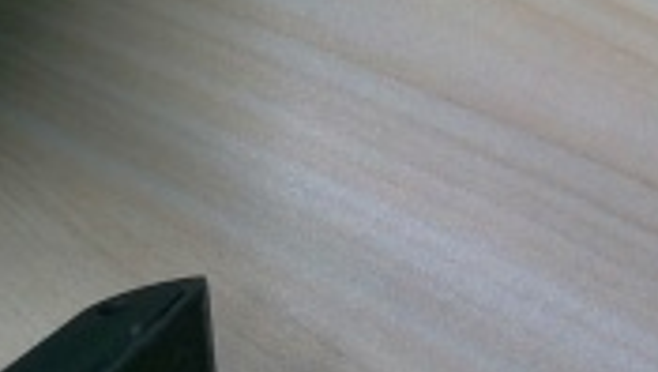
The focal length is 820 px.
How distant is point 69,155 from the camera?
0.468ft

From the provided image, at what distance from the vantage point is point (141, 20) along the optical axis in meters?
0.151

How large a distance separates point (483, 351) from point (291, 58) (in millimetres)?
60

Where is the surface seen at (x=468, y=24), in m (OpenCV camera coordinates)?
(0.024, -0.027, 0.138)

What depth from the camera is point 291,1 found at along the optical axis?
0.148 meters

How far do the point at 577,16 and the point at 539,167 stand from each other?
0.029 meters

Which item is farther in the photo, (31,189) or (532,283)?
(31,189)

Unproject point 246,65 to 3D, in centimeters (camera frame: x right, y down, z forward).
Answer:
(-1.3, -2.0, 14.3)

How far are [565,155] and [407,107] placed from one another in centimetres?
2.7

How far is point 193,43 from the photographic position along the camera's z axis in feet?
0.484

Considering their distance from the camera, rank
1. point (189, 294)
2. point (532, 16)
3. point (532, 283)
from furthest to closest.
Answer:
point (532, 16) > point (532, 283) > point (189, 294)

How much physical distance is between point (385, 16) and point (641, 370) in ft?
0.238

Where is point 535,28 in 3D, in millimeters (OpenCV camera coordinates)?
(34, -27, 135)

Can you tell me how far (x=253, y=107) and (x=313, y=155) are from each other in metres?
0.014

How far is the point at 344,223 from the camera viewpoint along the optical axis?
0.415 ft

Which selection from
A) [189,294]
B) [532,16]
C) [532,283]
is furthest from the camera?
[532,16]

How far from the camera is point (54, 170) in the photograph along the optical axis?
0.465 ft

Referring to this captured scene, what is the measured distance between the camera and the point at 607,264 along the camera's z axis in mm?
114

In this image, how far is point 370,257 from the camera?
4.85 inches

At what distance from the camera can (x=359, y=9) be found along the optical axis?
0.473 ft

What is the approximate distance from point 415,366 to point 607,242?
0.110 ft

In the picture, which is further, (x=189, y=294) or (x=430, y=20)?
(x=430, y=20)

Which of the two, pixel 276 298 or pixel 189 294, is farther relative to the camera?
pixel 276 298
